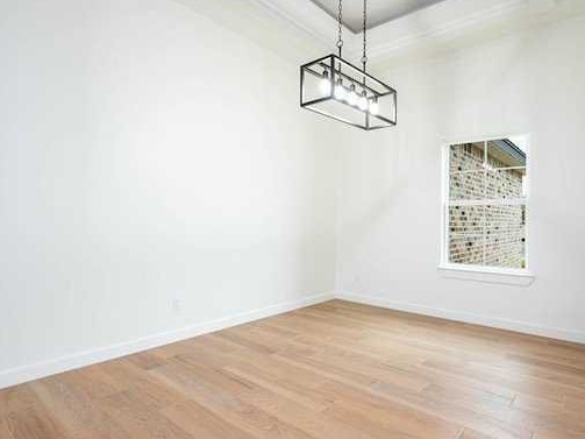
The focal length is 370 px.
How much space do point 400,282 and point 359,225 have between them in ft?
2.98

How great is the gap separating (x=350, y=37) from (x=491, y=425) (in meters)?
3.84

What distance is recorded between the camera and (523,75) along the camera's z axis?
139 inches

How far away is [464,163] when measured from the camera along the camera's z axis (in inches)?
162

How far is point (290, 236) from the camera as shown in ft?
14.8

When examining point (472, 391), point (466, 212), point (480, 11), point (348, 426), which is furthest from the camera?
point (466, 212)

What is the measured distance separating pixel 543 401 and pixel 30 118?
379 cm

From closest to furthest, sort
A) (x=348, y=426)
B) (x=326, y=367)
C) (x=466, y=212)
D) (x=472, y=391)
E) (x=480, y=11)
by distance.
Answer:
(x=348, y=426) → (x=472, y=391) → (x=326, y=367) → (x=480, y=11) → (x=466, y=212)

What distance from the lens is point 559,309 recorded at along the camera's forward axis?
332 centimetres

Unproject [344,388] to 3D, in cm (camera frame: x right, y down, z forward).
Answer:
(35, 110, 241)

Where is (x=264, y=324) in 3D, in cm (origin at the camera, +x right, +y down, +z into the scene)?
(-28, 110, 393)

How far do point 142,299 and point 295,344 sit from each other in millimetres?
1364

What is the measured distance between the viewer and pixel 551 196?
3380 millimetres

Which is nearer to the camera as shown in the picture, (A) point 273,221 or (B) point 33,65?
(B) point 33,65

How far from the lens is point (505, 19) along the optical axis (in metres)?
3.32

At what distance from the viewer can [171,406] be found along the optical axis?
223cm

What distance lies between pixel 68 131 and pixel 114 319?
1476 mm

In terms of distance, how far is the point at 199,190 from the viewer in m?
3.57

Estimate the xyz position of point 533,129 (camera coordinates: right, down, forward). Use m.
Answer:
(2.38, -0.88, 3.48)

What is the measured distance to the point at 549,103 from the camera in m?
3.38

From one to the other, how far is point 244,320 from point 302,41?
305 cm

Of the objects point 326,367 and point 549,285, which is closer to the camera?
point 326,367

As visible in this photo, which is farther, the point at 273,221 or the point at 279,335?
the point at 273,221
